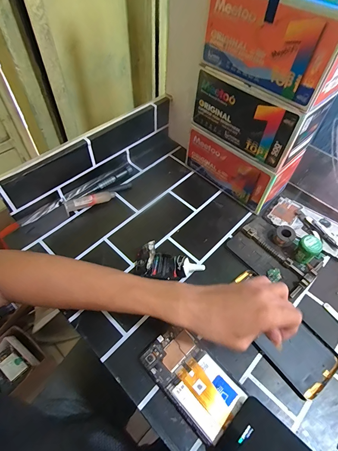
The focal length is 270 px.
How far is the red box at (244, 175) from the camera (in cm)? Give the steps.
Opposite edges: (187, 151), (290, 179)
Physical size ≈ 19.5 cm
Size in pixels = √((290 - 187)² + (179 - 151)²) = 107 px
Distance = focal length · physical size / size in pixels = 270 · 19.5 / 107 = 49.2 cm
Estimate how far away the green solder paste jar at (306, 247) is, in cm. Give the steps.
Opposite edges: (314, 236), (299, 263)
Physical size ≈ 4.7 cm
Size in pixels = √((314 - 299)² + (263 - 236)²) = 31 px
Distance = focal length · physical size / size in pixels = 270 · 4.7 / 31 = 40.9 cm
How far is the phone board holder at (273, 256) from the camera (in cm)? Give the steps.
Opposite edges: (240, 229), (311, 283)
Physical size ≈ 14.1 cm
Size in pixels = √((311 - 240)² + (283 - 229)²) = 89 px
Distance = focal length · physical size / size in pixels = 270 · 14.1 / 89 = 42.8 cm
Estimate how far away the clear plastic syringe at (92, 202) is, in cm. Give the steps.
Opposite edges: (65, 208), (115, 193)
Physical size ≈ 9.2 cm
Size in pixels = √((115 - 65)² + (208 - 193)²) = 52 px
Distance = focal length · physical size / size in pixels = 270 · 9.2 / 52 = 47.8 cm
